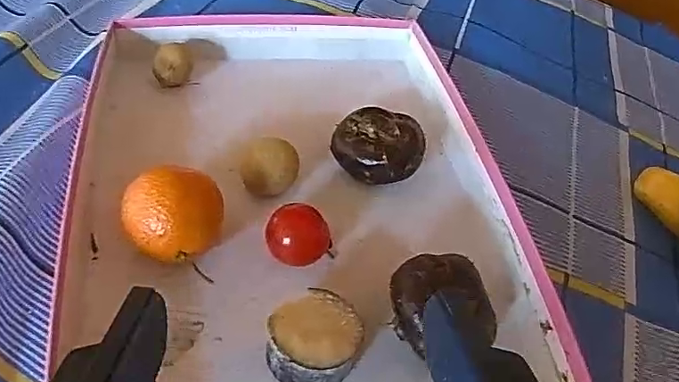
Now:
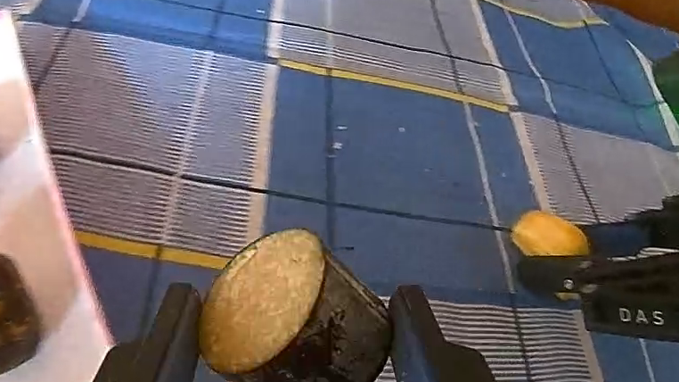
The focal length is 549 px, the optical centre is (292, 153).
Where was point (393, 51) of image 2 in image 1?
out of view
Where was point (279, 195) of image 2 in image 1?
[643, 248]
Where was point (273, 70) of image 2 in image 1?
[625, 136]
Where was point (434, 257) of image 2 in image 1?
out of view
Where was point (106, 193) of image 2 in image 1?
hidden
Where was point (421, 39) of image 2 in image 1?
out of view
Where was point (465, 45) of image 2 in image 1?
out of view
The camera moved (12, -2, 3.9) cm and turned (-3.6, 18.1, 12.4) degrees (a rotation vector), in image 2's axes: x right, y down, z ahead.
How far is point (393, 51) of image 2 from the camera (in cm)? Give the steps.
Match in image 1: out of view, so can't triangulate
Depth: about 38.7 cm
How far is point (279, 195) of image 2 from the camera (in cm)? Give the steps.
Match in image 1: (643, 248)
Lens distortion: too large to triangulate
Depth: about 27.6 cm
